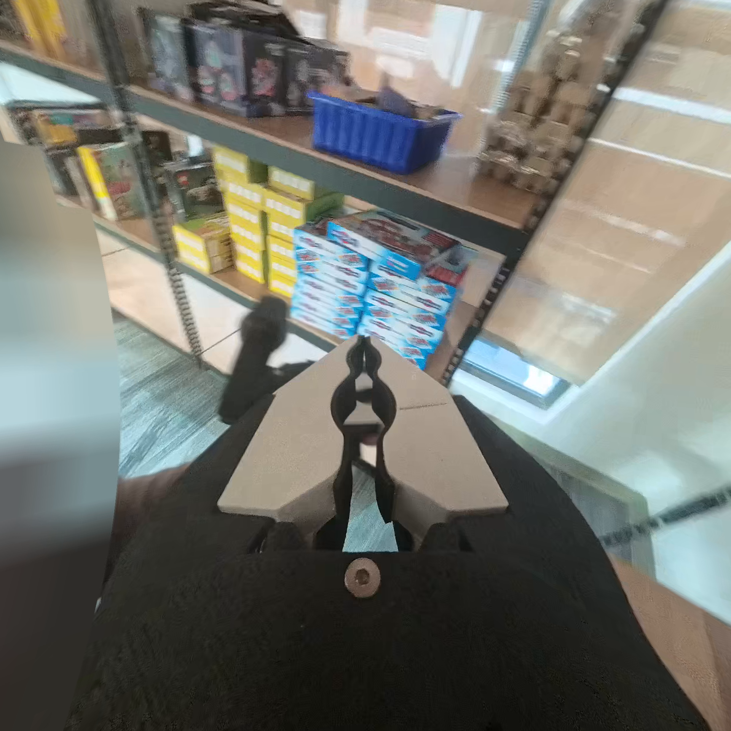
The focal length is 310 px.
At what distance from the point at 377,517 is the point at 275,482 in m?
1.395

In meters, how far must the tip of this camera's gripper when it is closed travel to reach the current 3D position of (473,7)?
1.310

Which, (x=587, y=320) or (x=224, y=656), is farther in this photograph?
(x=587, y=320)

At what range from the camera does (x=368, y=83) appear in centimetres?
114.7

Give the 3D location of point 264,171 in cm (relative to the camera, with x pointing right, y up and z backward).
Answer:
(-32.2, 61.5, -97.4)

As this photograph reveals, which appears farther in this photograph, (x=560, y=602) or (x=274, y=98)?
(x=274, y=98)

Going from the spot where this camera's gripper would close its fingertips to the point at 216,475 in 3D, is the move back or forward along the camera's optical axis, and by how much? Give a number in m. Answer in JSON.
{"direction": "back", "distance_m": 0.082}

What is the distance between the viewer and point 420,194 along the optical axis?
25.41 inches

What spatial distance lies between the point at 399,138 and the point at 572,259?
792 millimetres

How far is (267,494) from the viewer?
2.66 inches

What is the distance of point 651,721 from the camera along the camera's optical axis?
0.037m

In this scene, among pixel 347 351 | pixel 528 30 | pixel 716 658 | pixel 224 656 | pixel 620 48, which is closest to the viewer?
pixel 224 656

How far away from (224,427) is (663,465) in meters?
2.000

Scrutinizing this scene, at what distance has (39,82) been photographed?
2.007m

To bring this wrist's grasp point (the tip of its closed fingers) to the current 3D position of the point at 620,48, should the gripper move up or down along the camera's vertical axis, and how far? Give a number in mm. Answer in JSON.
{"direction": "up", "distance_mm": 416}

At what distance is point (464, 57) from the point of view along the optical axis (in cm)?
96.6

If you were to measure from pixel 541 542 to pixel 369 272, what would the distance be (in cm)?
86.2

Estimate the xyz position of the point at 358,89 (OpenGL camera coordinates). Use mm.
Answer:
(-17, 628, -698)

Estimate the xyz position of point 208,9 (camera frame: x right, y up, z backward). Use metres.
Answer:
(-0.451, 1.021, -0.880)

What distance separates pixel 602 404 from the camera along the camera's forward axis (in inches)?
52.38

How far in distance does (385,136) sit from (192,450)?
140.0cm

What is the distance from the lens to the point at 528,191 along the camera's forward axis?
2.573 ft

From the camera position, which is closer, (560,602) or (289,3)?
(560,602)

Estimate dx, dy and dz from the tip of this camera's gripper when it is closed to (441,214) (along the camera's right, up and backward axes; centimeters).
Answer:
(16.1, 30.6, -49.3)

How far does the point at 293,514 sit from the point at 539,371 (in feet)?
5.649

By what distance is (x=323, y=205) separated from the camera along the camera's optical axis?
99.7 cm

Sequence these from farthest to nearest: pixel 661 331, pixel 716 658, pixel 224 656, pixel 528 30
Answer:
pixel 661 331, pixel 528 30, pixel 716 658, pixel 224 656
